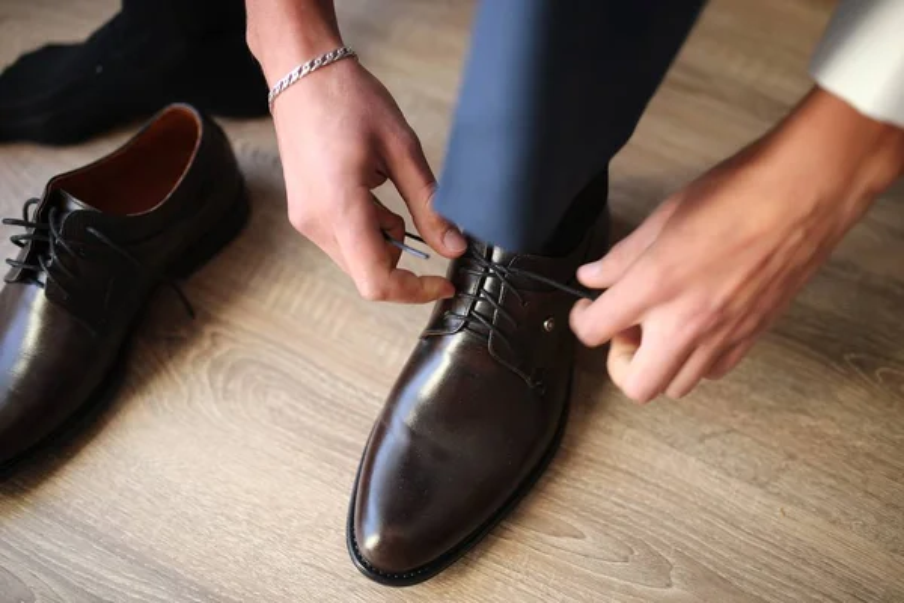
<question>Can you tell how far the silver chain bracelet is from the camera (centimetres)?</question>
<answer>approx. 74.0 cm</answer>
